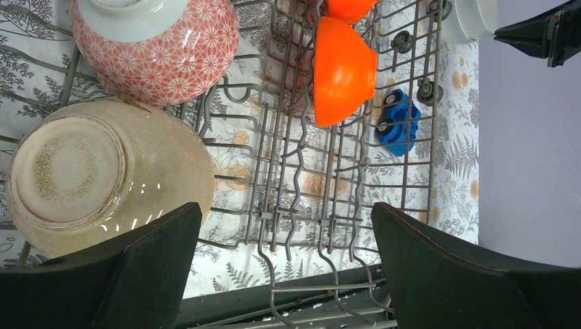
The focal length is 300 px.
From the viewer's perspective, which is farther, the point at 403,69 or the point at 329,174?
the point at 403,69

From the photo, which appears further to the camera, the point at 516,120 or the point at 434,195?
the point at 516,120

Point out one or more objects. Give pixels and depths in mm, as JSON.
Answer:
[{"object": "beige bowl", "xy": [103, 175], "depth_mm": 150}]

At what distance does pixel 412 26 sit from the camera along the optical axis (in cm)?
51.2

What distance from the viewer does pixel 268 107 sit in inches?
12.87

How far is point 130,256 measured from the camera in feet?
0.271

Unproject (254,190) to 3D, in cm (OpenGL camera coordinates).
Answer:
(-3.9, -2.4, -31.0)

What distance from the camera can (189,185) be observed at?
187mm

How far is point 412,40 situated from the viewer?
1.361ft

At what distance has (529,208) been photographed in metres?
0.643

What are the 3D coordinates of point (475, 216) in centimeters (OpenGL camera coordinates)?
(40.4, -10.9, -64.4)

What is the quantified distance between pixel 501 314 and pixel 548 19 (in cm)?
53.6

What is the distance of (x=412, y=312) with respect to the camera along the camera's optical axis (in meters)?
0.101

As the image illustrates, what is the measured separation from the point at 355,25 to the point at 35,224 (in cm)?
42.1

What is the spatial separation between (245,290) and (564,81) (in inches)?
29.51

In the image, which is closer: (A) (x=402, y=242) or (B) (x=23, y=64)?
(A) (x=402, y=242)

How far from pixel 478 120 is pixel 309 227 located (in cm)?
54.0

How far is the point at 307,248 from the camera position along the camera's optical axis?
14.00 inches
